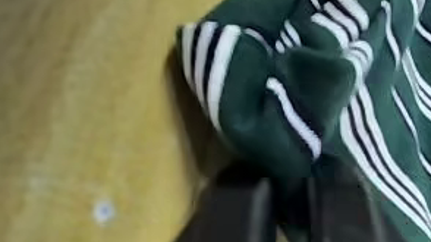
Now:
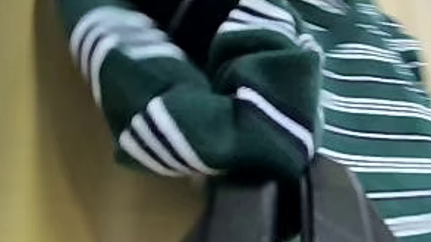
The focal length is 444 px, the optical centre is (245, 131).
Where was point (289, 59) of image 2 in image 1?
on the gripper
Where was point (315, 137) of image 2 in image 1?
on the gripper
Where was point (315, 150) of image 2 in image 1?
on the gripper
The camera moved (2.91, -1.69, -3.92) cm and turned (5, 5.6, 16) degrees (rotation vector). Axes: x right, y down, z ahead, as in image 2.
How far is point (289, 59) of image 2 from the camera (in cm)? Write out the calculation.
Same point in image 1: it moves with the camera, so can't triangulate
Depth ≈ 8.9 cm
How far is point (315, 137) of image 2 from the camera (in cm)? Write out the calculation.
Same point in image 1: it moves with the camera, so can't triangulate
Depth ≈ 8.7 cm
